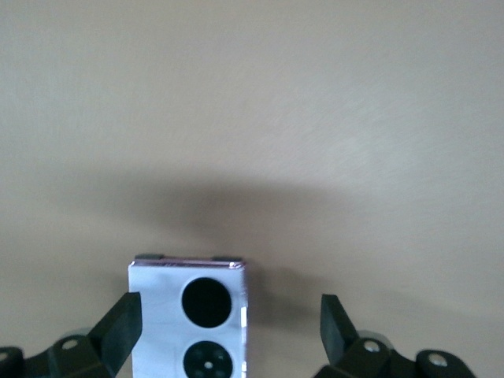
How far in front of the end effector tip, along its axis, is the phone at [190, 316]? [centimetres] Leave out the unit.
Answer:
2
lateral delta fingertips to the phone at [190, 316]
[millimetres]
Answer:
left 28
